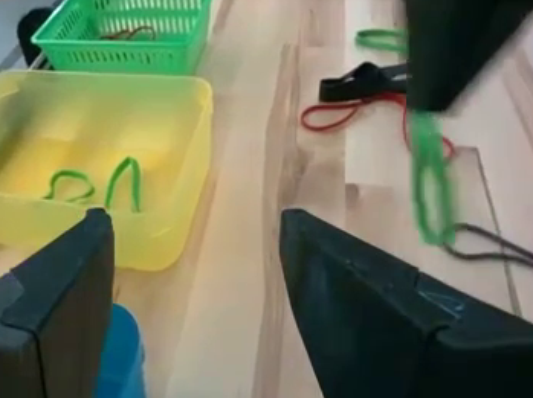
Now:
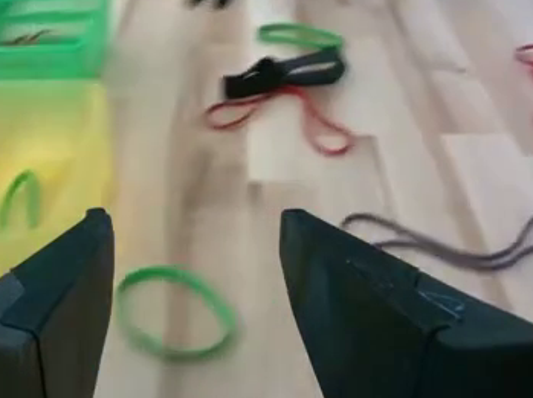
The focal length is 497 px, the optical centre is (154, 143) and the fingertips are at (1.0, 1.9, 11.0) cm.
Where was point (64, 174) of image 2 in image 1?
[167, 164]
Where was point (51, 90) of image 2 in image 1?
[155, 84]
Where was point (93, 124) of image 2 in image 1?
[195, 119]
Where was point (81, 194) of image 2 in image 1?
[188, 184]
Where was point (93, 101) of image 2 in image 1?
[196, 97]
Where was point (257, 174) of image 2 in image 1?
[355, 177]
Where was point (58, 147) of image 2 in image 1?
[161, 138]
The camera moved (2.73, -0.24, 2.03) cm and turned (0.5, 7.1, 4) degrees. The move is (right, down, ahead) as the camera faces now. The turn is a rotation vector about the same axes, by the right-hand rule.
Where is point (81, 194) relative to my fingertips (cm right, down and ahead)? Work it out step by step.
Match in image 1: (188, 184)
Lens distortion: small
With the camera's turn undone = (188, 184) rotated by (-0.5, -7.1, -4) degrees = (129, 188)
Shift in x = 129 − 81 = 48 px
Pixels from centre = 129 − 154 = -25 px
Depth = (focal length × move right − pixels from centre × move ahead) / shift = (497 × 2.73 − (-25) × 2.03) / 48 = (1356.81 − (-50.75)) / 48 = 1407.56 / 48 = 29.3 cm
Right of the camera = (x − centre x) × depth / focal length = (81 − 154) × 29.3 / 497 = -4.3 cm
Down from the camera = (y − centre y) × depth / focal length = (194 − 143) × 29.3 / 497 = 3.0 cm
Offset = (right, down, depth) − fingertips = (-4.3, 3.0, 29.3) − (1.0, 1.9, 11.0) = (-5.3, 1.1, 18.3) cm
Between the fingers? no
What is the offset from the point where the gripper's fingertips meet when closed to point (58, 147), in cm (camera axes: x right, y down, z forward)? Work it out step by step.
Match in image 1: (161, 138)
Lens distortion: small
With the camera's turn undone = (161, 138) rotated by (-0.5, -7.1, -4) degrees = (99, 144)
Shift in x = 99 − 58 = 41 px
Pixels from centre = 99 − 154 = -55 px
Depth = (focal length × move right − pixels from centre × move ahead) / shift = (497 × 2.73 − (-55) × 2.03) / 41 = (1356.81 − (-111.65)) / 41 = 1468.46 / 41 = 35.8 cm
Right of the camera = (x − centre x) × depth / focal length = (58 − 154) × 35.8 / 497 = -6.9 cm
Down from the camera = (y − centre y) × depth / focal length = (147 − 143) × 35.8 / 497 = 0.3 cm
Offset = (right, down, depth) − fingertips = (-6.9, 0.3, 35.8) − (1.0, 1.9, 11.0) = (-7.9, -1.6, 24.8) cm
Between the fingers? no
